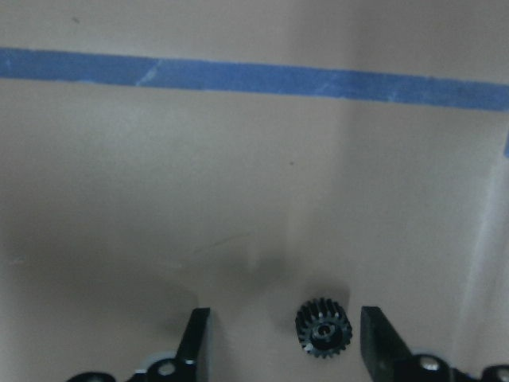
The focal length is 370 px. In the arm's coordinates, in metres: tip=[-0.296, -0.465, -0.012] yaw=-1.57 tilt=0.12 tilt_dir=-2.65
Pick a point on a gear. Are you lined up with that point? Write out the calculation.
Gear: pixel (324, 326)
Where the gripper would land: (285, 324)
Error right in the image ≈ 0.015 m
Error up in the image ≈ 0.005 m
Image right, in the arm's axes = (cos(yaw), sin(yaw)) = (cos(-1.57), sin(-1.57)) = (0.001, -1.000)
Image up, in the arm's axes = (-sin(yaw), cos(yaw)) = (1.000, 0.001)
Move = error right × image right + error up × image up = 0.015 × (0.001, -1.000) + 0.005 × (1.000, 0.001) = (0.005, -0.015) m
New position = tip + move = (-0.296, -0.465) + (0.005, -0.015) = (-0.291, -0.480) m
Length of the move = √(0.005² + (-0.015)²) = 0.016 m
Lined up (within 0.02 m)? 0.016 < 0.02, so yes
